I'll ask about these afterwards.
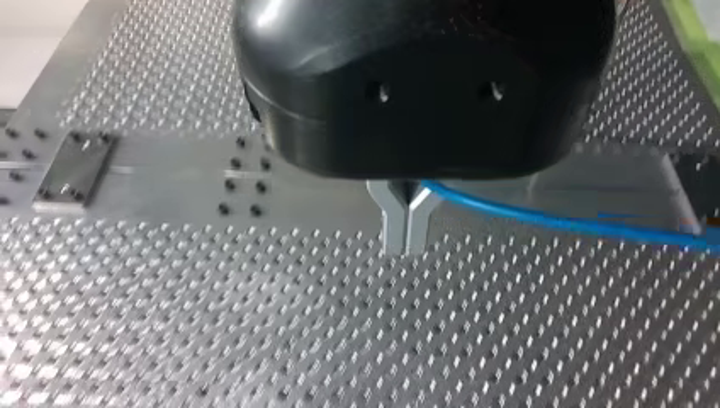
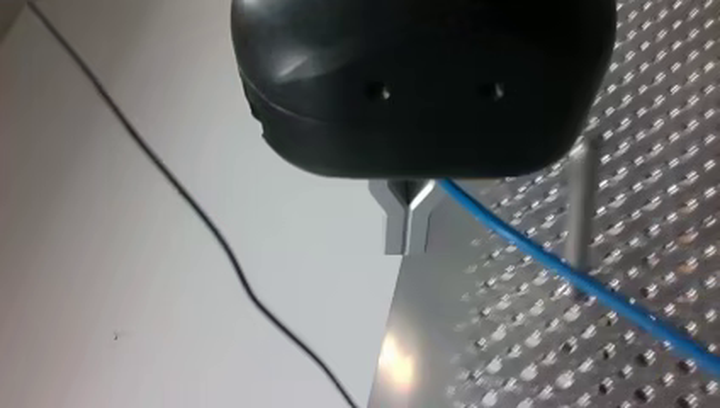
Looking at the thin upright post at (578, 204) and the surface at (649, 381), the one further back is the thin upright post at (578, 204).
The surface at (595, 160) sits 351 mm from the camera.
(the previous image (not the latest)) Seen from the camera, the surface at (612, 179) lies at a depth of 522 mm.
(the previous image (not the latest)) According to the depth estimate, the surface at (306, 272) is 450 mm from the camera.
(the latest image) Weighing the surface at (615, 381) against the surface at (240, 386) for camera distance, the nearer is the surface at (615, 381).
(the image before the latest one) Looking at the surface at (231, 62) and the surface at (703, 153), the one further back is the surface at (231, 62).
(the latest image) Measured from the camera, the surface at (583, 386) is 293 mm away.
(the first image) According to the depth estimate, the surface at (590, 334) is 422 mm from the camera.
